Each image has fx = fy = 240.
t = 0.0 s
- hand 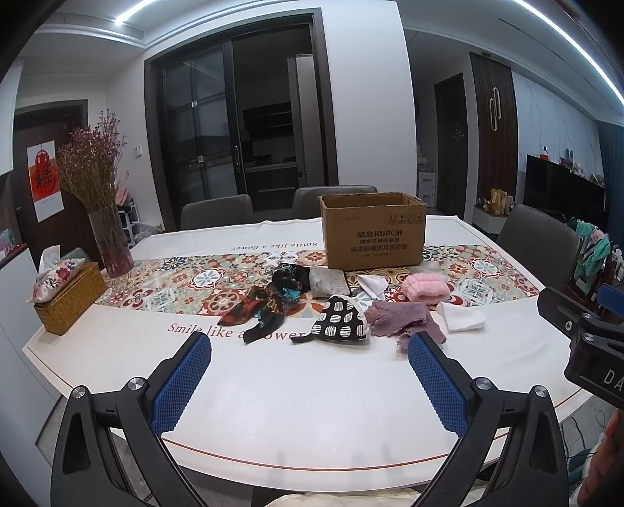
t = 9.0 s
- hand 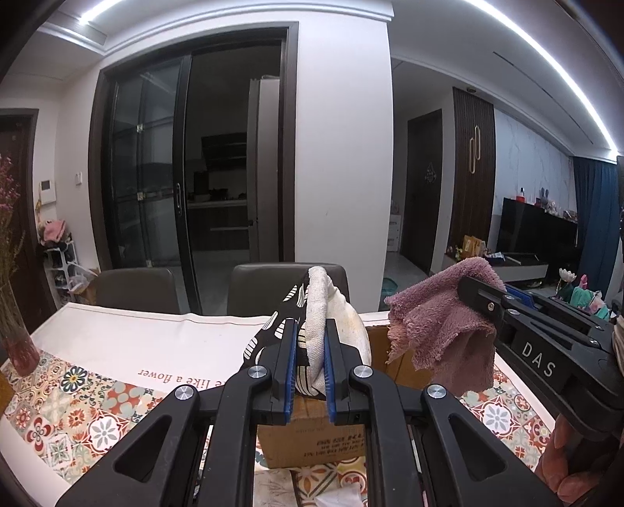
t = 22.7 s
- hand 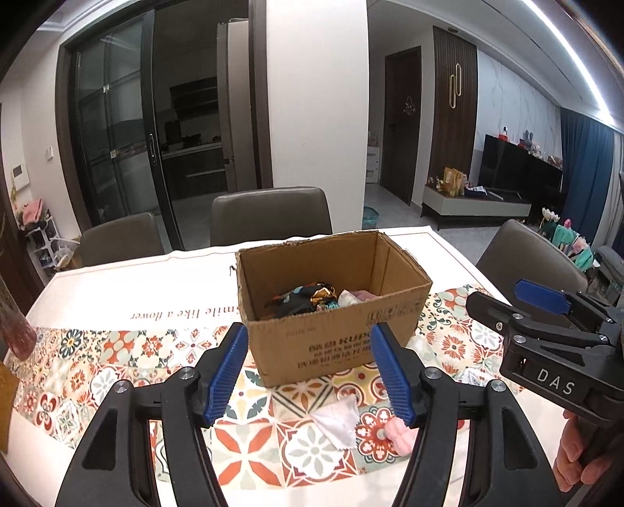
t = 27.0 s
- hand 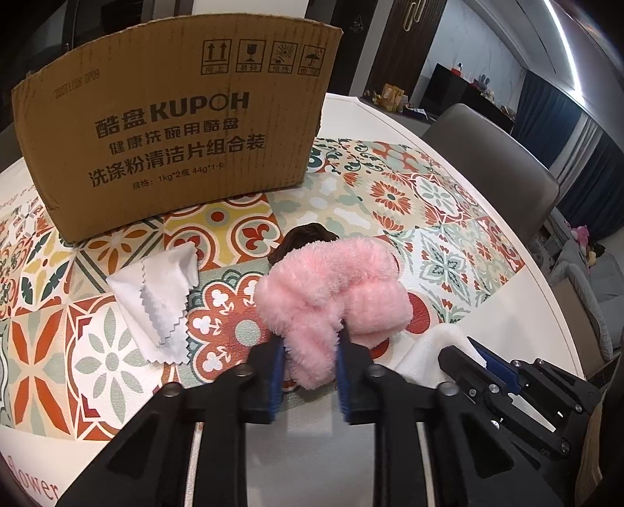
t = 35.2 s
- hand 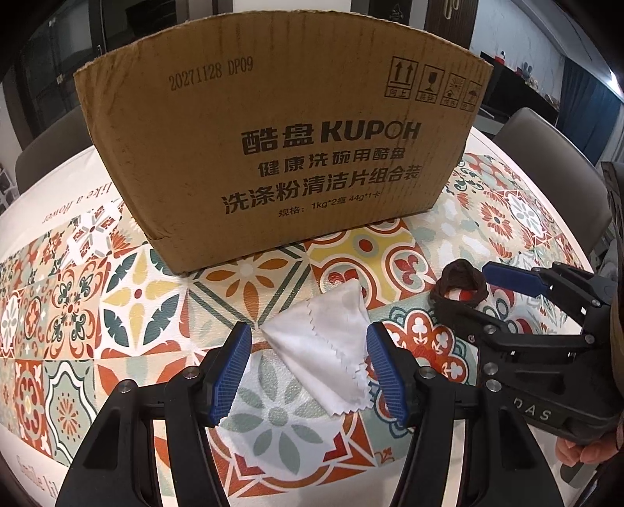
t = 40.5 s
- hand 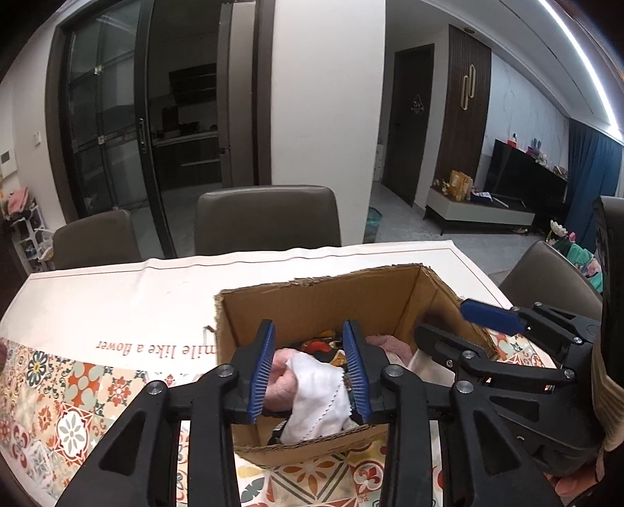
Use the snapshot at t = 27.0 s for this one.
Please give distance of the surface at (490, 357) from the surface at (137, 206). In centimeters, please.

I get 27.0cm.

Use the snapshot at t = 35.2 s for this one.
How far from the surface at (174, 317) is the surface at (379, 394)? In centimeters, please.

Approximately 14.1cm.

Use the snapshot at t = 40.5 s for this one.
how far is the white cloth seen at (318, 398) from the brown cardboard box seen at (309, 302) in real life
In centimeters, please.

My estimate is 10.1cm.

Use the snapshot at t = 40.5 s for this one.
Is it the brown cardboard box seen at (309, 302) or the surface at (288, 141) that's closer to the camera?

The brown cardboard box seen at (309, 302), I think.

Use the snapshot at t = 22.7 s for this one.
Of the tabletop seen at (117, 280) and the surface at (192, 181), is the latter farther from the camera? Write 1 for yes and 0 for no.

1

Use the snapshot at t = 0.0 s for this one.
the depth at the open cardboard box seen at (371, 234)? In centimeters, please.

Looks like 50.5cm.

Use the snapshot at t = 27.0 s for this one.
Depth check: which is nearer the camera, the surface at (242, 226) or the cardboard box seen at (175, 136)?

The cardboard box seen at (175, 136) is in front.

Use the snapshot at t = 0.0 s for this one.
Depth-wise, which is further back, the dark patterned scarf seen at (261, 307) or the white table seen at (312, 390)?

The more distant is the dark patterned scarf.

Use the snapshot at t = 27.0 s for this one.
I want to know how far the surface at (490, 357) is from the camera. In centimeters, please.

Roughly 11.1cm.

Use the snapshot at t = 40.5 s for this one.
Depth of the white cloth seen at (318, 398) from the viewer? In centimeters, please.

The camera is 17.5cm from the white cloth seen at (318, 398).

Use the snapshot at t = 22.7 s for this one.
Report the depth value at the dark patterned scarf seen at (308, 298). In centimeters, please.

It's about 35.8cm away.

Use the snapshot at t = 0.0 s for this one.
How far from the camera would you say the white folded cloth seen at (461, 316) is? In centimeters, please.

It's about 35.1cm away.

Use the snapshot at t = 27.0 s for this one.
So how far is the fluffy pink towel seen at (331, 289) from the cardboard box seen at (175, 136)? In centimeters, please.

I get 13.7cm.

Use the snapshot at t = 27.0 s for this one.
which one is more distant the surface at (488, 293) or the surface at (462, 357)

Probably the surface at (488, 293).

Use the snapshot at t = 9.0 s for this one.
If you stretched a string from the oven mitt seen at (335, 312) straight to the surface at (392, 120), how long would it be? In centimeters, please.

About 150.0cm apart.

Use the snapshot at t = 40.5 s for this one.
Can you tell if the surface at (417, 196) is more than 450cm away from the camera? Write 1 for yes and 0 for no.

0

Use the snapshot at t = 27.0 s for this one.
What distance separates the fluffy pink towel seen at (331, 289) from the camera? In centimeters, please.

11.0cm, roughly.

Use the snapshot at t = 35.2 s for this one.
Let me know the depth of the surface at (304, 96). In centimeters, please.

Estimated at 8.4cm.

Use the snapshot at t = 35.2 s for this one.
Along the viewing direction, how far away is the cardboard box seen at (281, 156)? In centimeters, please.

I'd say 10.8cm.

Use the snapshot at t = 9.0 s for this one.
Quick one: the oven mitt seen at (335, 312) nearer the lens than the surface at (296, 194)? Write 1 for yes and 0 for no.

1

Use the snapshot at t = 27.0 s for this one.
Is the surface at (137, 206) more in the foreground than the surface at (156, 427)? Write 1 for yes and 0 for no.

0

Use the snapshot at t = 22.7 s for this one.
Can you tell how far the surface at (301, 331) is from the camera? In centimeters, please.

Depth: 25.0cm.

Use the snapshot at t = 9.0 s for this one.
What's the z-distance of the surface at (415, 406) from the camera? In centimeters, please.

6.2cm from the camera.

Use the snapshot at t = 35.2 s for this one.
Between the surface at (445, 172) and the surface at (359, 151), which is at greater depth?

The surface at (445, 172) is the more distant one.

